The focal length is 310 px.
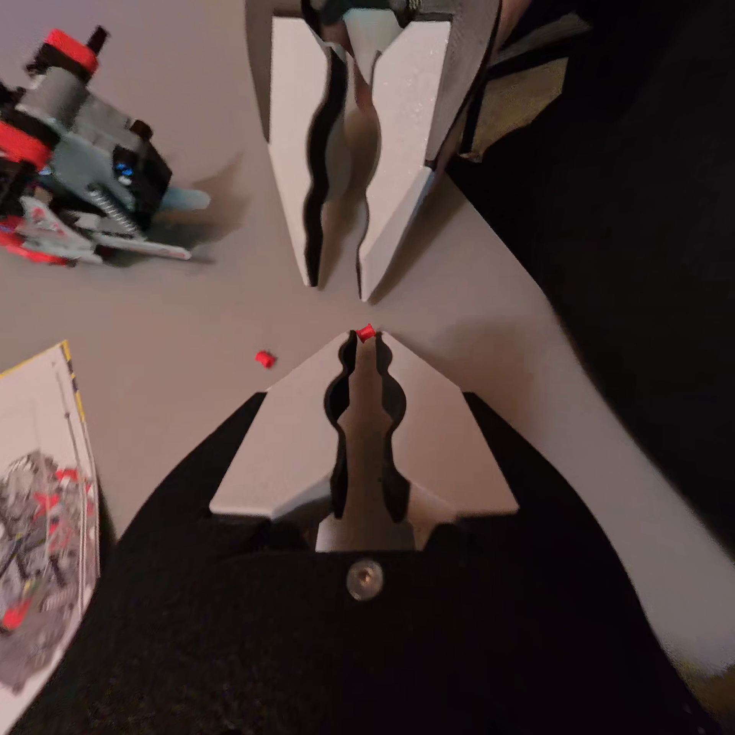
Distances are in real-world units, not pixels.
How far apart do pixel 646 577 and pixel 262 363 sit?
7.78 inches

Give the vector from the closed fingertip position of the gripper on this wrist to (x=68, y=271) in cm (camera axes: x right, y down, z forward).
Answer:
(-19.8, -4.9, 5.2)

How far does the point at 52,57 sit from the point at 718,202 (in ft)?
0.825

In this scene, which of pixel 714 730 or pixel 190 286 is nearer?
pixel 714 730

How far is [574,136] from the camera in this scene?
15.4 cm

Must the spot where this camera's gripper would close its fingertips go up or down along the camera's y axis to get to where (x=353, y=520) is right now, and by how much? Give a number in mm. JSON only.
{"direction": "down", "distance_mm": 87}

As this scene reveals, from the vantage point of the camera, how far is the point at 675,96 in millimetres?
120

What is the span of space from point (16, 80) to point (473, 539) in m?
0.475

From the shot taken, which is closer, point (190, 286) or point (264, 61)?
point (264, 61)

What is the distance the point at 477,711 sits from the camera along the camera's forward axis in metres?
0.038

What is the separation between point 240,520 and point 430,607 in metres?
0.039

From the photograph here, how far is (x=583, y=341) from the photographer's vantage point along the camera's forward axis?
0.490 ft

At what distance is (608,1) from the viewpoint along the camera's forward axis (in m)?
0.155

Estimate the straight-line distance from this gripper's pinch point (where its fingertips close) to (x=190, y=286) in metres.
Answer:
0.121

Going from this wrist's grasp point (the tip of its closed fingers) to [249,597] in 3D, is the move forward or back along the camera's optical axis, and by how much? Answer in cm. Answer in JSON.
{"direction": "back", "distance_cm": 10.5}

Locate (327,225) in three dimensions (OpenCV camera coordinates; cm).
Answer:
(-2.5, -8.8, 19.2)

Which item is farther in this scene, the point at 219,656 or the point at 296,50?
the point at 296,50

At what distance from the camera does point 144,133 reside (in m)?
0.134

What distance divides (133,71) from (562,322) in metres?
0.377

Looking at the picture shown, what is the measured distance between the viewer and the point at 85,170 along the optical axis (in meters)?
0.136

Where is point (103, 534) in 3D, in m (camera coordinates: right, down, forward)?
(-0.134, 0.085, 0.156)

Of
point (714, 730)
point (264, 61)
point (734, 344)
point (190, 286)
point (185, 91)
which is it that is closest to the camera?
point (714, 730)

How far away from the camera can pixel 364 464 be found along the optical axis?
152 mm

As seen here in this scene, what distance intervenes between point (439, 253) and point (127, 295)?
19.4 centimetres

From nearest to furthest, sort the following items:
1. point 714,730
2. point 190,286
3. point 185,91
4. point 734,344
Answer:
point 714,730
point 734,344
point 190,286
point 185,91

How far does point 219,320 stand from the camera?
7.18 inches

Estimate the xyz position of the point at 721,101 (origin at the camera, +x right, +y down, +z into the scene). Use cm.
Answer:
(12.4, -9.4, 10.8)
